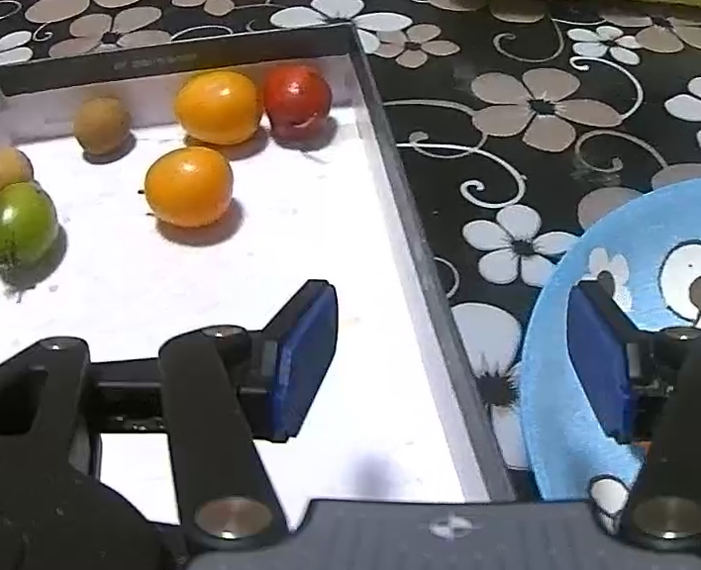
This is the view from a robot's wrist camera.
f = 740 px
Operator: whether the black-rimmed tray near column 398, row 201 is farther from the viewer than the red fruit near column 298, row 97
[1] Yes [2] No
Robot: 2
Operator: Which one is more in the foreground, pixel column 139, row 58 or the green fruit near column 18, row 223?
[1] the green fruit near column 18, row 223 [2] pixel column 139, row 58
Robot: 1
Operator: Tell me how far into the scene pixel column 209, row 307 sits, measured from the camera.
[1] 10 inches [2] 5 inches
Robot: 1
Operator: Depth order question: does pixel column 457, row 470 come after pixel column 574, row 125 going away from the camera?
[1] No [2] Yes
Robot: 1
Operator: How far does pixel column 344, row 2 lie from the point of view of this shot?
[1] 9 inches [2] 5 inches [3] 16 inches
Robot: 3
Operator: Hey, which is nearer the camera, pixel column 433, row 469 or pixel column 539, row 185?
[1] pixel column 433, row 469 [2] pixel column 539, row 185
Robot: 1
